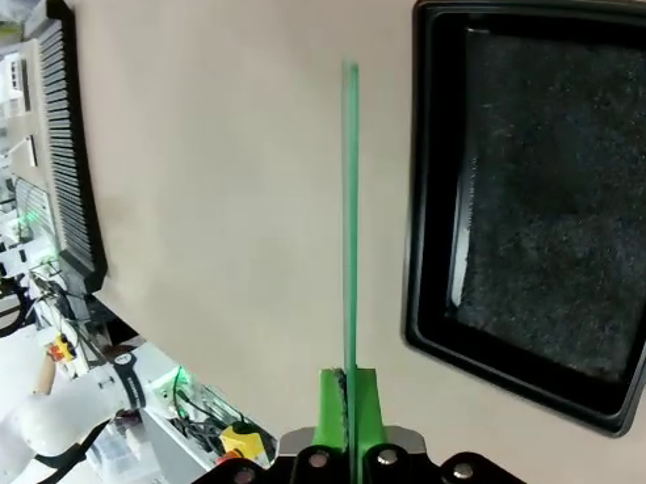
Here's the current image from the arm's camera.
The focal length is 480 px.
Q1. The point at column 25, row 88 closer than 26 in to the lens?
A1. No.

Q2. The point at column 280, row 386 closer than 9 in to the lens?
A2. No.

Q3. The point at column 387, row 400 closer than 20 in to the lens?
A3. Yes.

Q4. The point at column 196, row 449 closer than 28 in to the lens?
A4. No.

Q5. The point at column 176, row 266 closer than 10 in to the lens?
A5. No.

